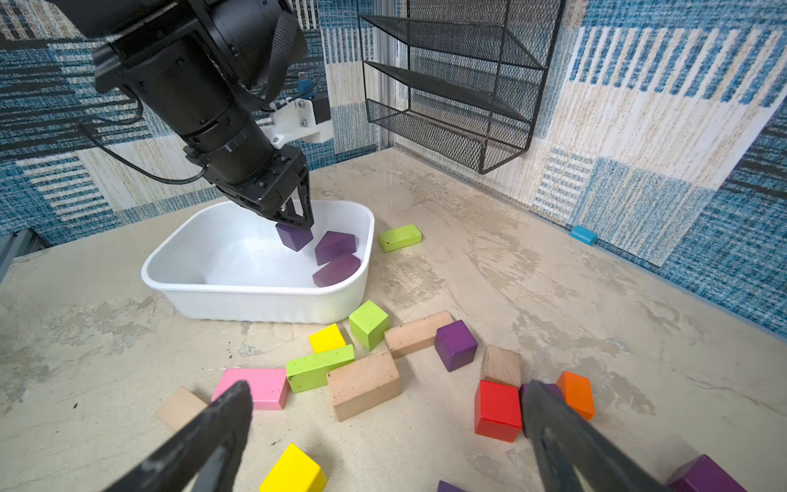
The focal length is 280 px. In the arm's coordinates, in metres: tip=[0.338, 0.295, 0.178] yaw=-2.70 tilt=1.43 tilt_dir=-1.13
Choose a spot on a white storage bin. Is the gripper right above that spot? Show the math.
White storage bin: pixel (255, 302)
Going straight down, the gripper lands: below the picture
Offset right in the picture: about -0.140 m
Offset up in the picture: about 0.153 m
Picture right, in the arm's axes = (cos(yaw), sin(yaw)) = (cos(-2.70), sin(-2.70)) = (-0.904, -0.427)
Picture up, in the arm's axes = (-sin(yaw), cos(yaw)) = (0.427, -0.904)
Move = offset right * picture right + offset up * picture up = -0.140 * (-0.904, -0.427) + 0.153 * (0.427, -0.904) = (0.192, -0.079) m
New position = tip + move = (0.338, 0.295) + (0.192, -0.079) = (0.530, 0.216) m
Distance to move = sqrt(0.192^2 + (-0.079)^2) = 0.208 m
Lined up (within 0.02 m)? 0.208 >= 0.02, so no
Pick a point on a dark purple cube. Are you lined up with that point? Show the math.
Dark purple cube: pixel (293, 235)
Going straight down, the gripper lands: below the picture
Offset right in the picture: about -0.120 m
Offset up in the picture: about 0.236 m
Picture right, in the arm's axes = (cos(yaw), sin(yaw)) = (cos(-2.70), sin(-2.70)) = (-0.904, -0.427)
Picture up, in the arm's axes = (-sin(yaw), cos(yaw)) = (0.427, -0.904)
Move = offset right * picture right + offset up * picture up = -0.120 * (-0.904, -0.427) + 0.236 * (0.427, -0.904) = (0.209, -0.162) m
New position = tip + move = (0.338, 0.295) + (0.209, -0.162) = (0.547, 0.133) m
Distance to move = sqrt(0.209^2 + (-0.162)^2) = 0.264 m
Lined up (within 0.02 m)? 0.264 >= 0.02, so no
